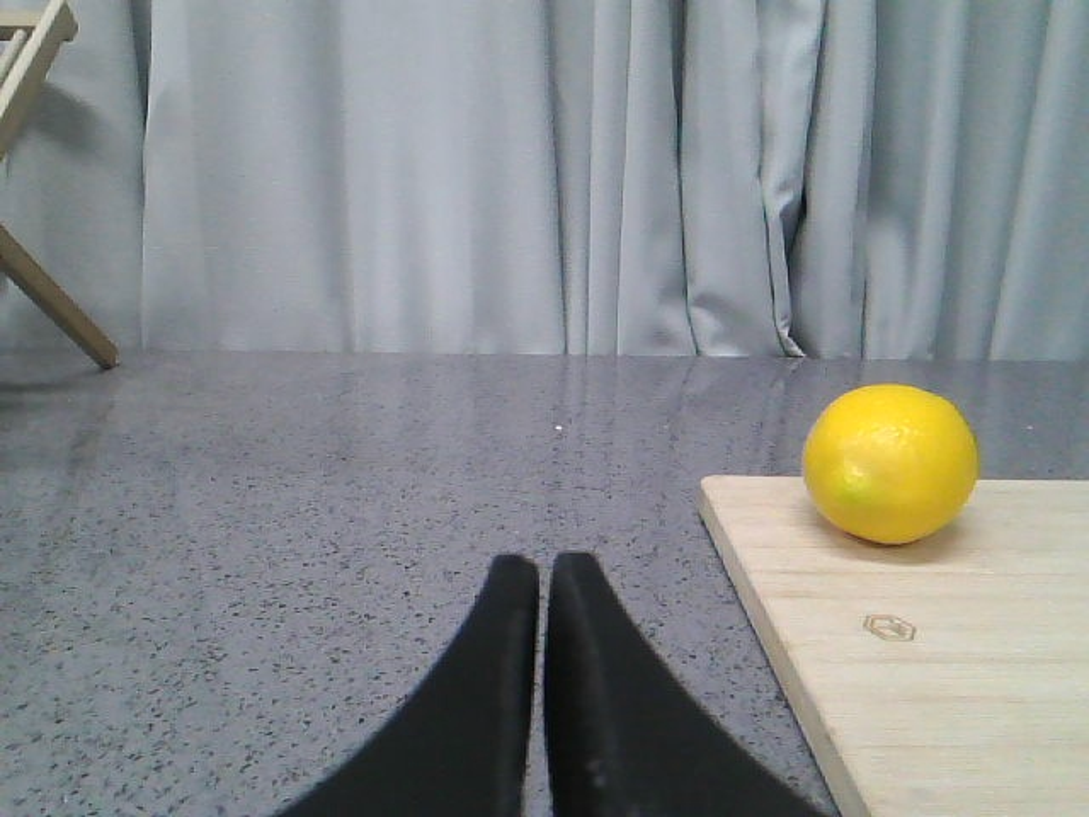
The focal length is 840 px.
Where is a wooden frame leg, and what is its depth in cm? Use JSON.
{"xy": [51, 290], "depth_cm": 58.9}
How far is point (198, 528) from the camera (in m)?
0.403
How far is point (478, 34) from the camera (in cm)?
68.1
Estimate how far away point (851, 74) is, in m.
0.672
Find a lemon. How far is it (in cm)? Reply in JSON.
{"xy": [890, 463], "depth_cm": 33.0}
